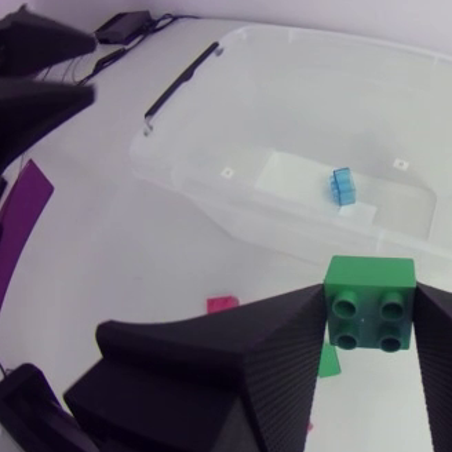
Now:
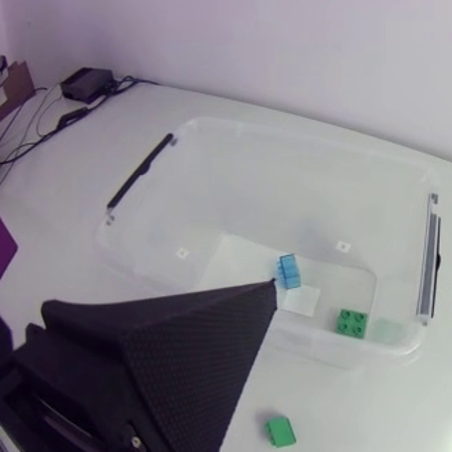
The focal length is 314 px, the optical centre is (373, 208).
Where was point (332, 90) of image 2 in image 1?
[386, 10]
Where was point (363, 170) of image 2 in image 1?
[428, 74]
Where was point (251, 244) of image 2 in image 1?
[302, 161]
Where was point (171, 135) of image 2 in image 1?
[217, 44]
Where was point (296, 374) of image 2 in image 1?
hidden
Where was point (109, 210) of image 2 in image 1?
[147, 119]
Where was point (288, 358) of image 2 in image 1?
hidden
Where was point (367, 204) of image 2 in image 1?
[431, 112]
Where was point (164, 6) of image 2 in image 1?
out of view
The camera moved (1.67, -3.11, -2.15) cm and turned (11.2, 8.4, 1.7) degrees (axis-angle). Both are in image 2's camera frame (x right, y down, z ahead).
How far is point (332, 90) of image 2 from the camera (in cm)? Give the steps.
Match in image 1: (386, 10)
Lens distortion: too large to triangulate
Depth ≈ 57.5 cm
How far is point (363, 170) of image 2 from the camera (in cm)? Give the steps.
Match in image 1: (428, 74)
Lens distortion: too large to triangulate
Depth ≈ 30.7 cm
